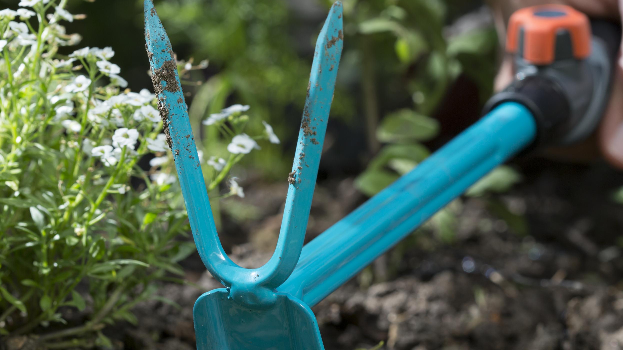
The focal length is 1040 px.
From the image, the width of the tool tine near (307, 149) is estimated at 1 centimetre.
The tool tine near (307, 149) has a depth from the camera of 46 centimetres.
The real-world length of the tool tine near (307, 149) comes to approximately 13 centimetres.
